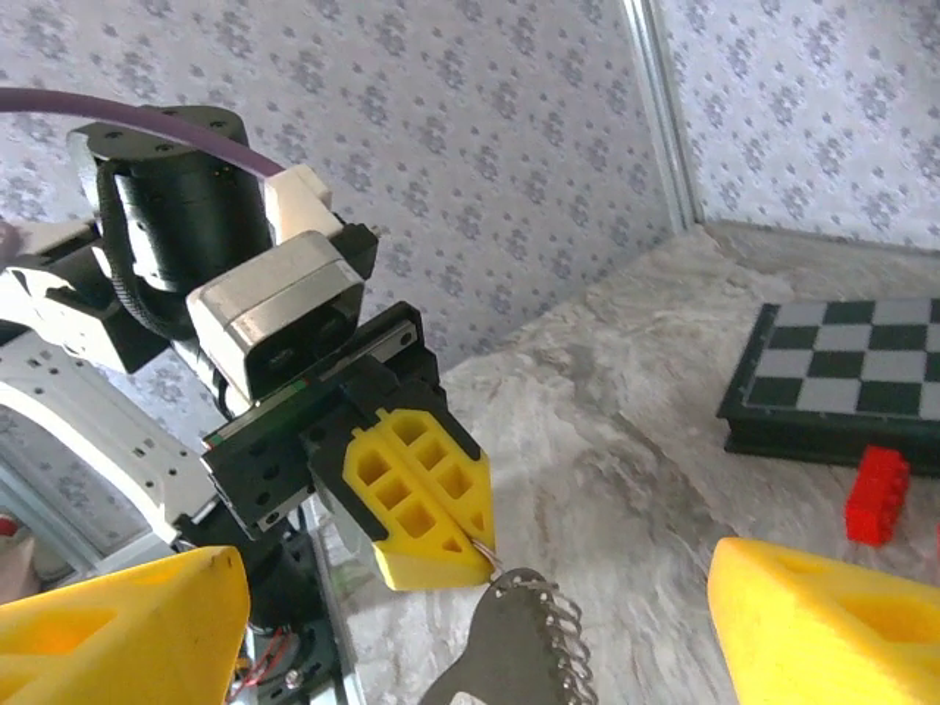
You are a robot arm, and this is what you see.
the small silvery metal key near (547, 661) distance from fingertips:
11.0 cm.
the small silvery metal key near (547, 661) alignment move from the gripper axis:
2.3 cm to the right, 9.4 cm down.
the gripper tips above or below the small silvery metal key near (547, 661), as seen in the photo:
Above.
